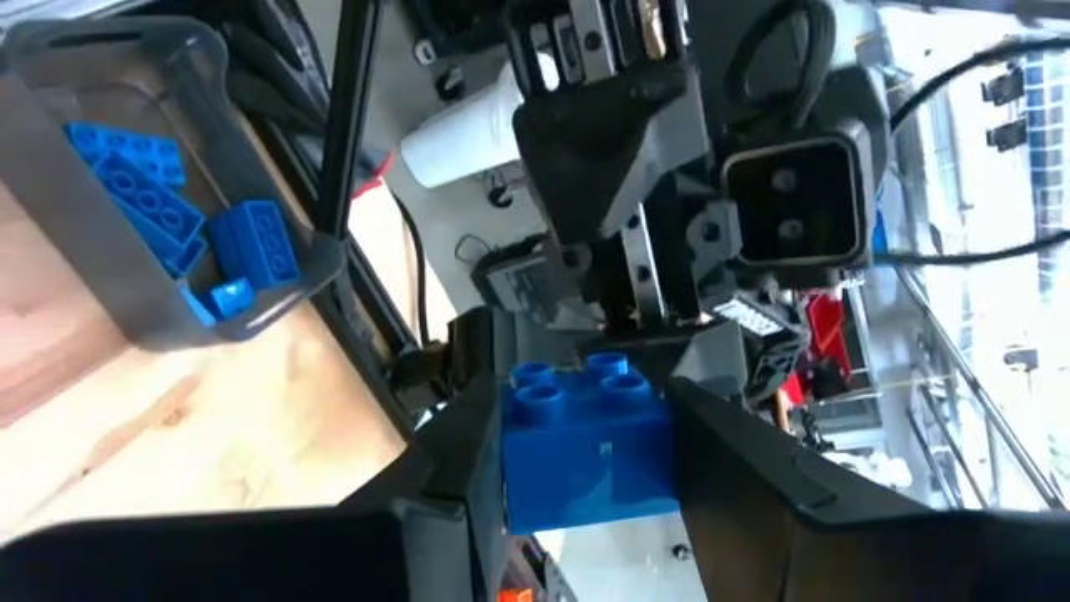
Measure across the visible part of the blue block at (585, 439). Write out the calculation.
Real span ~ 2.8 cm
Edge pixels: (576, 372), (596, 522)
Span in the image = sqrt((596 - 576)**2 + (522 - 372)**2) = 151 px
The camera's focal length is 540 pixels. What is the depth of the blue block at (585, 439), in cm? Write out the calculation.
Depth = focal length * real span / span in the image = 540 * 2.8 / 151 = 10.0 cm
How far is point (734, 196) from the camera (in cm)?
20.9
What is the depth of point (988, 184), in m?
3.78
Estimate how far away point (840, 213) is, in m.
0.20
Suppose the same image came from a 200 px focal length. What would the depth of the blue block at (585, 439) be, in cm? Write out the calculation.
Depth = focal length * real span / span in the image = 200 * 2.8 / 151 = 3.7 cm
